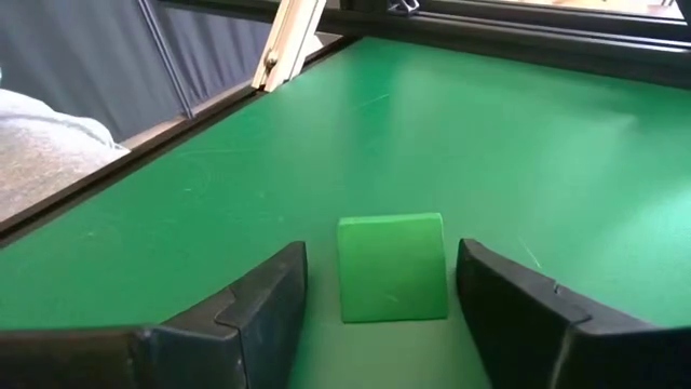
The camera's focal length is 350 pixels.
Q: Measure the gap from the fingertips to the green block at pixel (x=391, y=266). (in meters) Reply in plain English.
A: Straight-line range from the fingertips to the green block at pixel (x=391, y=266): 0.009 metres.
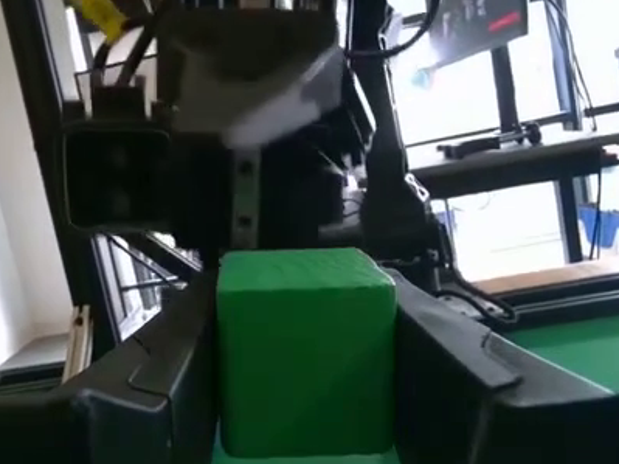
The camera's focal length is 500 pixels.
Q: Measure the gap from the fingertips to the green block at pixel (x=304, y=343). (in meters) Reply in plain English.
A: Straight-line range from the fingertips to the green block at pixel (x=304, y=343): 0.023 metres.
